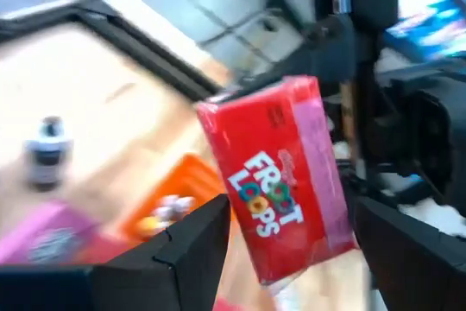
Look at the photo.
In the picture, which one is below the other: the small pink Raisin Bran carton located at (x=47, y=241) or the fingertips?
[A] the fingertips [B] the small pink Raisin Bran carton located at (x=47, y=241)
B
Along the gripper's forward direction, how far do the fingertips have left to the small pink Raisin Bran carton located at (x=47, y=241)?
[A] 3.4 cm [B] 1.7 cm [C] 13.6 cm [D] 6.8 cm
D
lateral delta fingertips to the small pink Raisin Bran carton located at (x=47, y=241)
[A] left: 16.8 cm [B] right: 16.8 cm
A
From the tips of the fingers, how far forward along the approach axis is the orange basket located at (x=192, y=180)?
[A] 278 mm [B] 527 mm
A
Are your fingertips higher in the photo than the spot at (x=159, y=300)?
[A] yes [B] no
A
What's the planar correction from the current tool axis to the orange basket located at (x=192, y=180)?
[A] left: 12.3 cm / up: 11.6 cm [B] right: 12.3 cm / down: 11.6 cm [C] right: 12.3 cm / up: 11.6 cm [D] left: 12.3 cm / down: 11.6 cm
D
